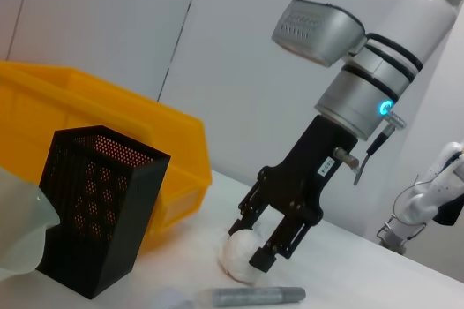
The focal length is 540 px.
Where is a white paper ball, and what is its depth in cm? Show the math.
Pixel: (245, 242)
Edges: (241, 229), (241, 281)
Size in pixels = 281 − 229 = 52 px
Physical size ≈ 4.8 cm
Distance = focal length × physical size / size in pixels = 540 × 4.8 / 52 = 49.8 cm
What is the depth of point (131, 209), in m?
0.408
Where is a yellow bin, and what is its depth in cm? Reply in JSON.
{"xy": [41, 99], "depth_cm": 51.3}
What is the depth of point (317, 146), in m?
0.501
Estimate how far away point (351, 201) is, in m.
0.848
